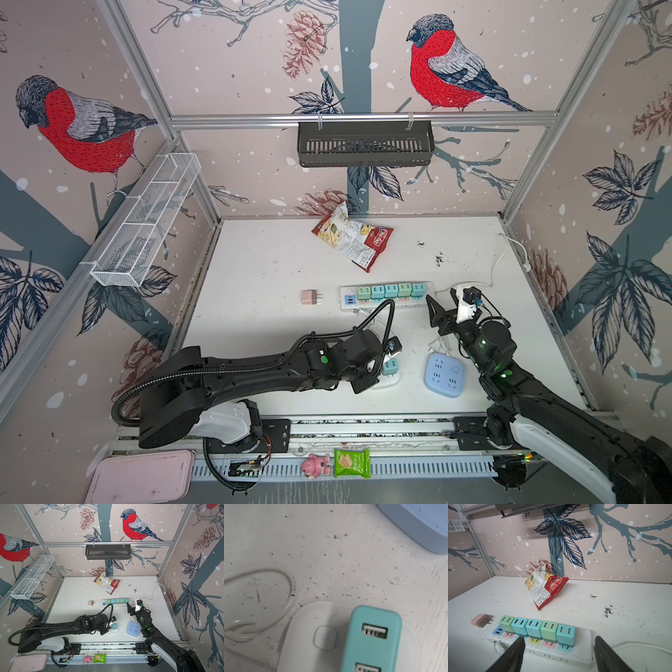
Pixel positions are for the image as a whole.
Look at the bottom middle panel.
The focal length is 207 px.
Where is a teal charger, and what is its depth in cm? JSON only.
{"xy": [371, 653], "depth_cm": 9.8}
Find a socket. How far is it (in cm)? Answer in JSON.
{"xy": [307, 618], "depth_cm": 14.9}
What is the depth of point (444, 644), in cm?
17.1
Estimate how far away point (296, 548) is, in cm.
19.3
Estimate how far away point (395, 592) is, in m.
0.18
